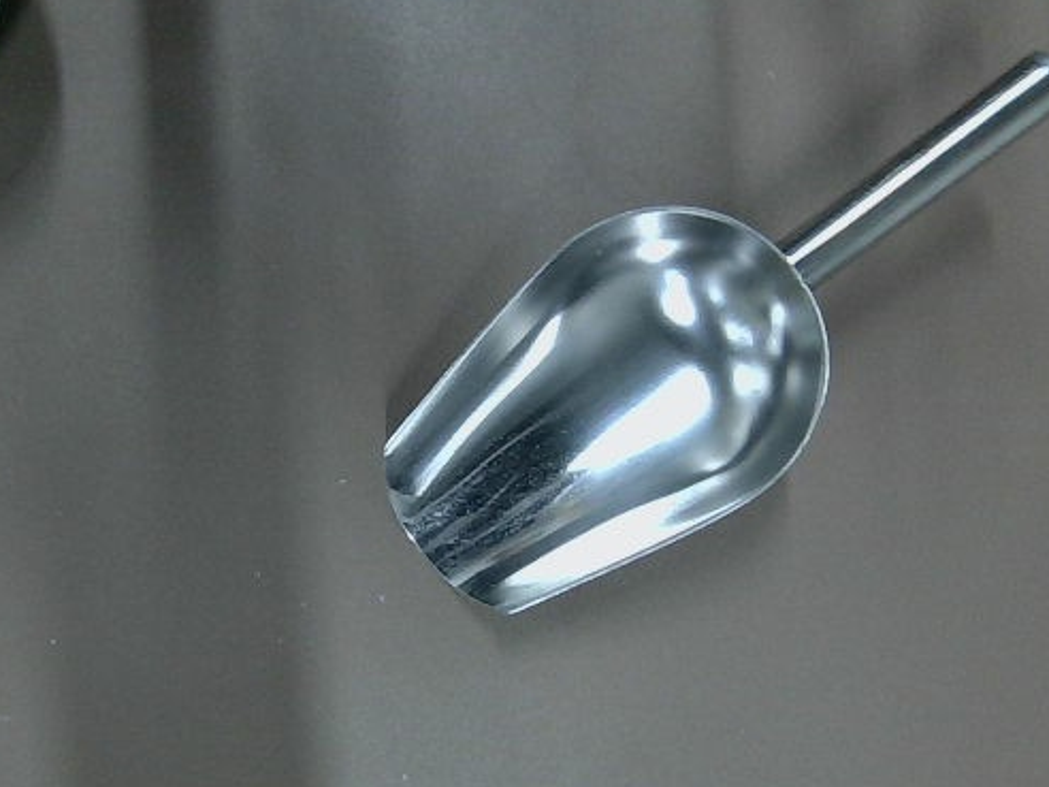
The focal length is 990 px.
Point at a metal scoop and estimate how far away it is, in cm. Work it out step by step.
Position in the image: (640, 393)
Edge pixels: (643, 211), (824, 392)
Span in the image = √((824 − 643)² + (392 − 211)²) = 256 px
Actual span ≈ 7.9 cm
Depth = focal length × actual span / span in the image = 990 × 7.9 / 256 = 30.6 cm
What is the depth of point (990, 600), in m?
0.346
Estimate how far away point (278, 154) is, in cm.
34.2
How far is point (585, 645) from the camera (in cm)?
34.5
